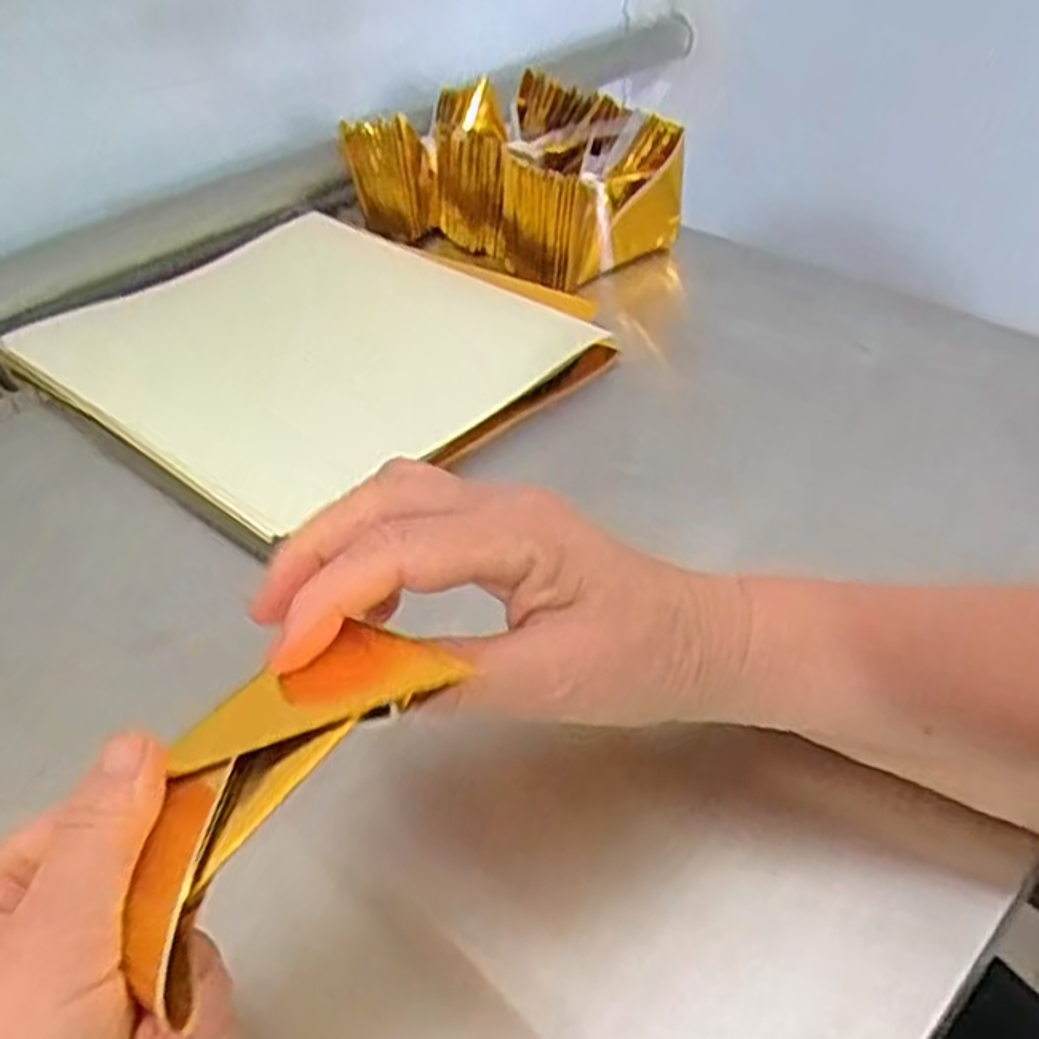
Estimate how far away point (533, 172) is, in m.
0.63
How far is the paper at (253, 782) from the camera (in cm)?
27.0
